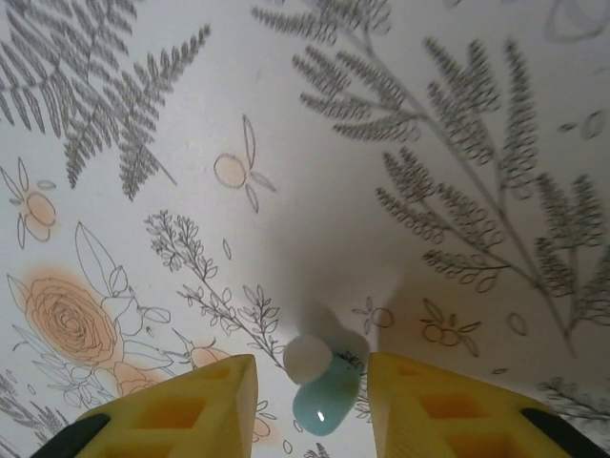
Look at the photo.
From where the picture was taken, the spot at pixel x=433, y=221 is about 3.2in away.
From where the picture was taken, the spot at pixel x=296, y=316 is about 4.0in away.
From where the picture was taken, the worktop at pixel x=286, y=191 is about 3.4in away.
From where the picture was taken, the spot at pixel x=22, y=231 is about 4.7in away.
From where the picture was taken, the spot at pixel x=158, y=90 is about 3.4in away.
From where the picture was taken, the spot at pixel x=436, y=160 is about 3.0in away.
